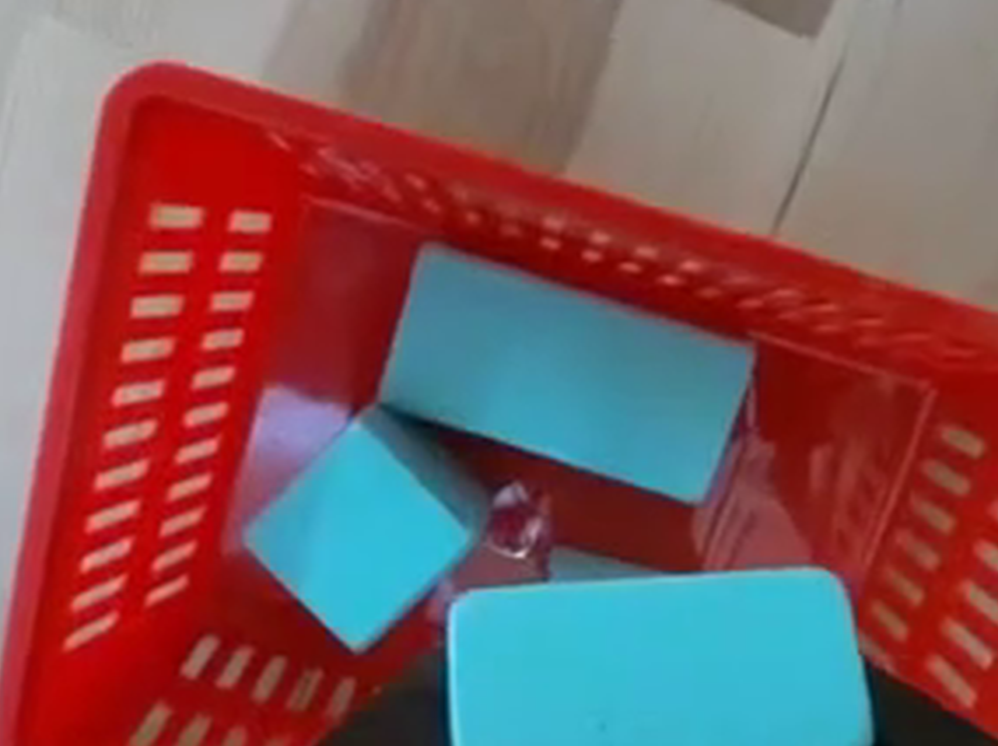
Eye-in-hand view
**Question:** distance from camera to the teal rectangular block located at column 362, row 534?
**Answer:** 193 mm

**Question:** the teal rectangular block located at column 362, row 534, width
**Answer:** 35 mm

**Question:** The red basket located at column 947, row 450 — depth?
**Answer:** 204 mm

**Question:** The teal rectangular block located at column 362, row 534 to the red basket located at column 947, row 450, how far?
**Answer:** 105 mm

